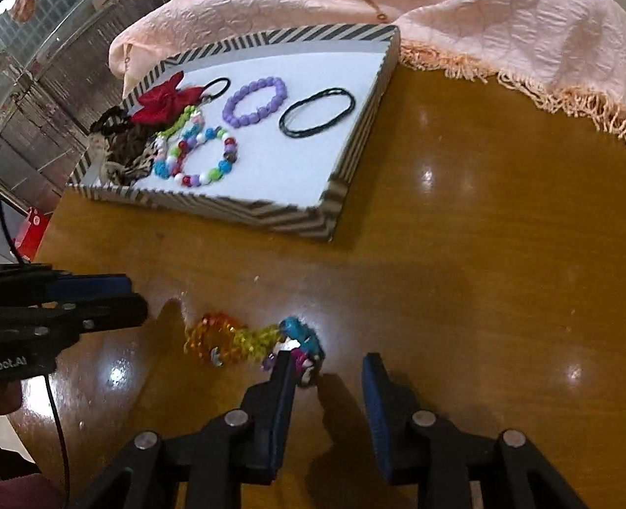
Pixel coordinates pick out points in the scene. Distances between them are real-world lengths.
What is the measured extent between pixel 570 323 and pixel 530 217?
69mm

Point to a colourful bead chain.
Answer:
[252, 340]

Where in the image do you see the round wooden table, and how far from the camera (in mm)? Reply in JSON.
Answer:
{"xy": [510, 267], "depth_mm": 142}

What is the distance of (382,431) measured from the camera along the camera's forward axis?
0.246 ft

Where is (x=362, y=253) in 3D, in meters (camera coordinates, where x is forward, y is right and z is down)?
(0.169, 0.028, -0.001)

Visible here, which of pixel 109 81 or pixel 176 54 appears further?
pixel 109 81

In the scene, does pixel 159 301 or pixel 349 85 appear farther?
pixel 349 85

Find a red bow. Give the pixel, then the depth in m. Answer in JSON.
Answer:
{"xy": [166, 98], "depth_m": 0.282}

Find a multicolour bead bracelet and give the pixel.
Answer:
(205,157)

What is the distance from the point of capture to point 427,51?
0.244 metres

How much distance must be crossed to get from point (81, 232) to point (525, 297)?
16.00 inches

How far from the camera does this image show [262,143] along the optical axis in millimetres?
230

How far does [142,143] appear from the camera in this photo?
280mm

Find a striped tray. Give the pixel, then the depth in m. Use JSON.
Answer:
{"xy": [260, 210], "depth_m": 0.165}

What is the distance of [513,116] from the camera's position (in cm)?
19.1

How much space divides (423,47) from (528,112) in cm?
12.8

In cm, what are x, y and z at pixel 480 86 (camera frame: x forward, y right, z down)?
(21.5, 15.0, -16.0)

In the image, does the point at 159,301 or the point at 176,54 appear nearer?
the point at 159,301

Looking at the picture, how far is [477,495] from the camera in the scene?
0.306ft

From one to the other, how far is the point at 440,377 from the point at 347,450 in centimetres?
5.8

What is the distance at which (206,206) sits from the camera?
7.26 inches

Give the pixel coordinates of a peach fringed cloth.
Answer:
(461,10)

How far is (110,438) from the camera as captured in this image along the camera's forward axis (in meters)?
0.154
